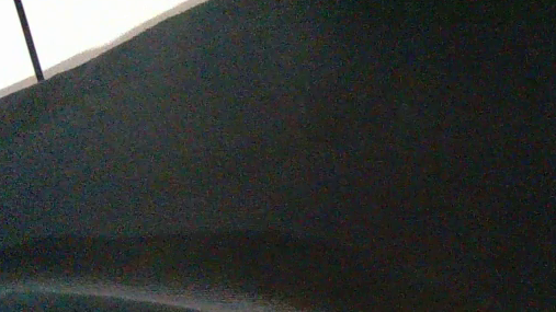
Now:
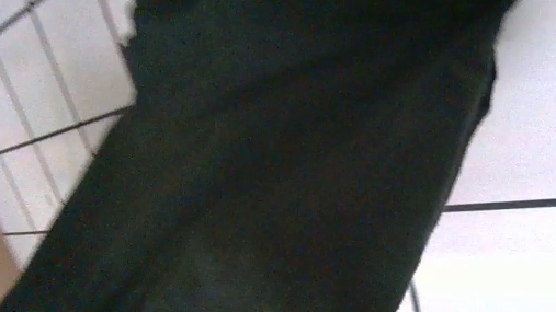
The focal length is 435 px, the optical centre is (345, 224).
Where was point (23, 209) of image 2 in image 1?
out of view
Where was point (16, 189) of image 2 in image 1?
out of view
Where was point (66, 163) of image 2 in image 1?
out of view
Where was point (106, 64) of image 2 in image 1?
out of view
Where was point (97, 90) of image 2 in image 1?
out of view
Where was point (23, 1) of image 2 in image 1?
out of view
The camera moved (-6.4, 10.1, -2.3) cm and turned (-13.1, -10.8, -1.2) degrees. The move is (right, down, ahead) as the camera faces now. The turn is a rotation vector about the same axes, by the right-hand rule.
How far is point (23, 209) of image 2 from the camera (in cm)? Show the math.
Match in image 1: out of view, so can't triangulate
Estimated depth ≈ 52.2 cm
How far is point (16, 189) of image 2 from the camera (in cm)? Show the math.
Match in image 1: out of view, so can't triangulate
Estimated depth ≈ 51.1 cm
